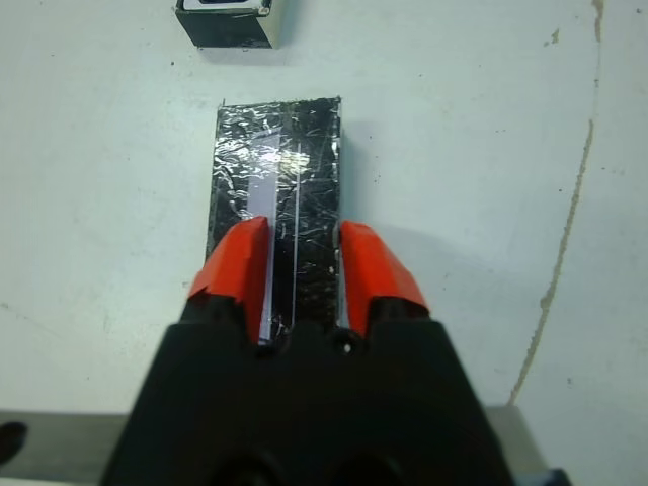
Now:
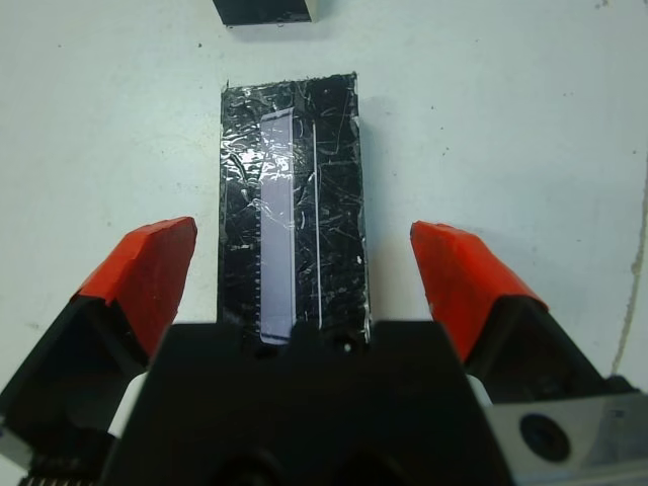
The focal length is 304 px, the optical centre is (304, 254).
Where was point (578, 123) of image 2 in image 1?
[509, 156]
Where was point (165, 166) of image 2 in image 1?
[130, 173]
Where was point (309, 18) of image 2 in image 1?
[269, 45]
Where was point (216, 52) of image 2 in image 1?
[185, 70]
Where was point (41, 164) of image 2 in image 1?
[23, 164]
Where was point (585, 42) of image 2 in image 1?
[529, 77]
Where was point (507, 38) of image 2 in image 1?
[451, 73]
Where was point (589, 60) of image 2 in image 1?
[530, 95]
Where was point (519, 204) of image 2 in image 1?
[443, 230]
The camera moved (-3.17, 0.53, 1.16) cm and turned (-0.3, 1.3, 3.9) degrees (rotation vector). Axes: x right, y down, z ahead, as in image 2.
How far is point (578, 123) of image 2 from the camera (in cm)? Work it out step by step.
In image 1: (509, 156)
Lens distortion: small
Without the rotation = (509, 156) rotated by (0.3, -1.3, -3.9) degrees = (492, 142)
Parallax in x = 492 - 578 = -86 px
Pixels from centre = 492 - 304 = 188 px
Depth = (focal length * move right - pixels from centre * move ahead) / parallax = (304 * (-3.17) - 188 * 1.16) / (-86) = (-963.68 - 218.08) / (-86) = -1181.76 / (-86) = 13.7 cm
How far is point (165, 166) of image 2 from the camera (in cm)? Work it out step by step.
In image 1: (130, 173)
Lens distortion: small
Without the rotation = (130, 173) rotated by (0.3, -1.3, -3.9) degrees = (115, 183)
Parallax in x = 115 - 165 = -50 px
Pixels from centre = 115 - 304 = -189 px
Depth = (focal length * move right - pixels from centre * move ahead) / parallax = (304 * (-3.17) - (-189) * 1.16) / (-50) = (-963.68 - (-219.24)) / (-50) = -744.44 / (-50) = 14.9 cm
